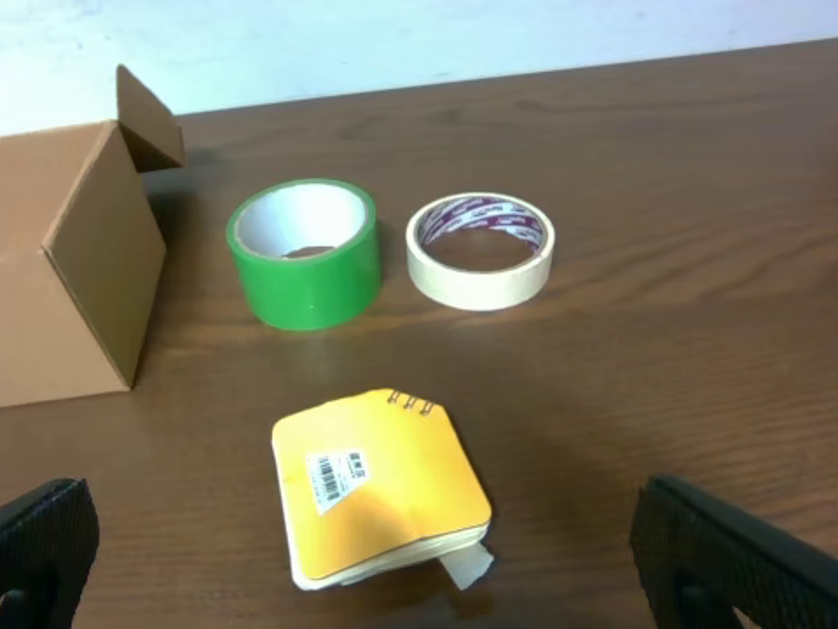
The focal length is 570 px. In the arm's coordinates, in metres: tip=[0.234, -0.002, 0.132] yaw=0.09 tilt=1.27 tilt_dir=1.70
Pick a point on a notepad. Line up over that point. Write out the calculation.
Notepad: pixel (374, 490)
Spot straight below the gripper: below the image
Gap right in the image: about -0.009 m
Gap up in the image: about 0.078 m
Image right, in the arm's axes = (cos(yaw), sin(yaw)) = (cos(0.09), sin(0.09)) = (0.996, 0.090)
Image up, in the arm's axes = (-sin(yaw), cos(yaw)) = (-0.090, 0.996)
Move = gap right * image right + gap up * image up = -0.009 * (0.996, 0.090) + 0.078 * (-0.090, 0.996) = (-0.016, 0.077) m
Target = tip + move = (0.234, -0.002) + (-0.016, 0.077) = (0.218, 0.075) m
Length of the move = sqrt((-0.016)^2 + 0.077^2) = 0.079 m
Lined up to begin with (within 0.02 m)? 0.079 >= 0.02, so no
